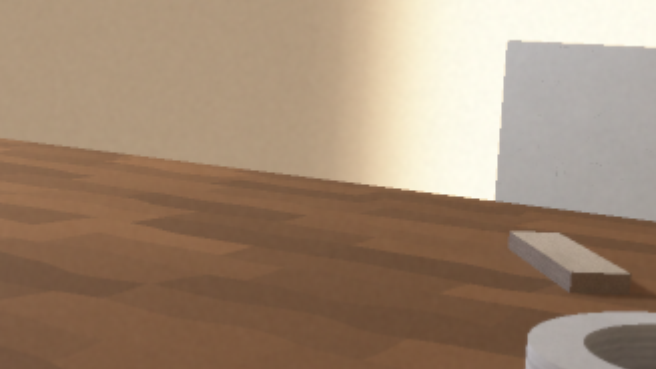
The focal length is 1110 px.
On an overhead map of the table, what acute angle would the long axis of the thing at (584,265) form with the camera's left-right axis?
85°
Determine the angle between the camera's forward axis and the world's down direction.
83°
